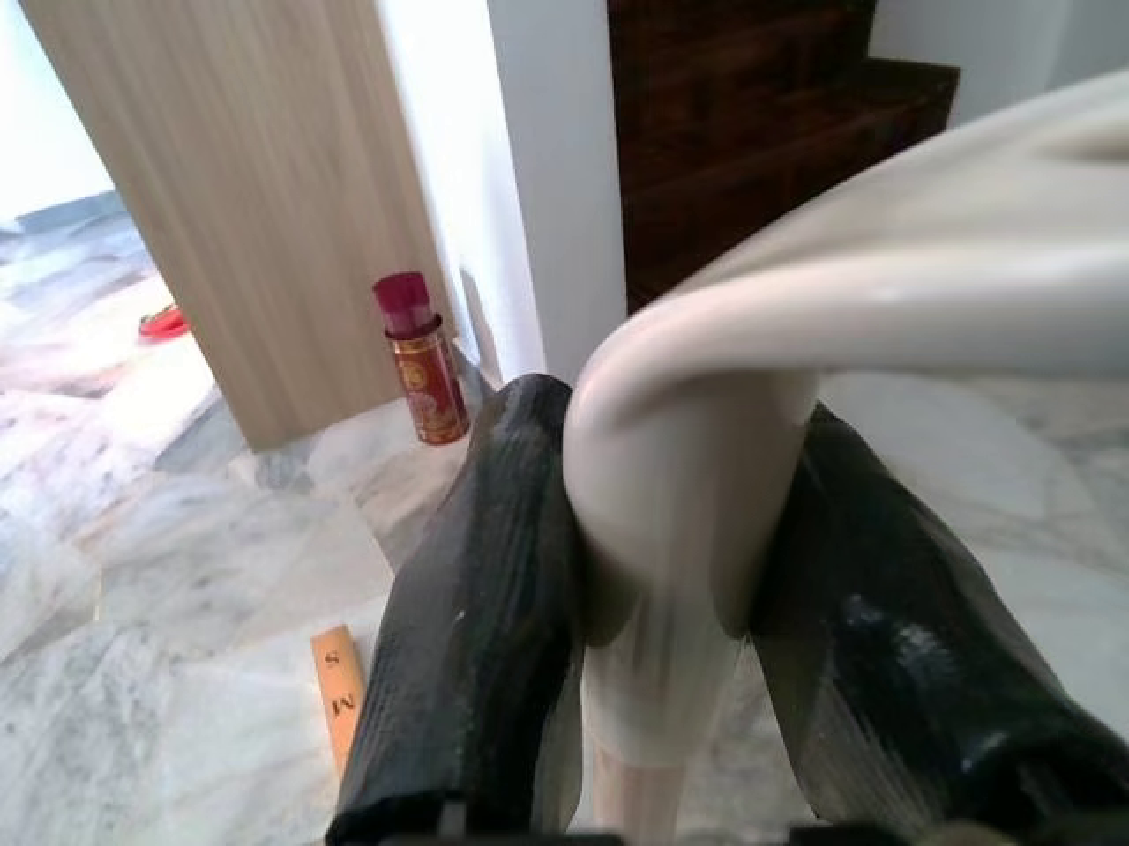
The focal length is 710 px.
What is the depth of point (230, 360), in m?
1.279
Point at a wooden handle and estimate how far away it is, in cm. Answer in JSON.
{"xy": [336, 653], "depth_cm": 94.9}
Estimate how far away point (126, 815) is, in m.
0.859
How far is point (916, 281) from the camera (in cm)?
6.6
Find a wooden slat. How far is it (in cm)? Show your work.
Pixel: (244, 122)
Opposite edges: (142, 232), (397, 100)
Apparent size = √((397 - 142)² + (232 - 100)²) = 287 px
True size ≈ 46.6 cm
Distance = focal length × true size / apparent size = 710 × 46.6 / 287 = 115.3 cm
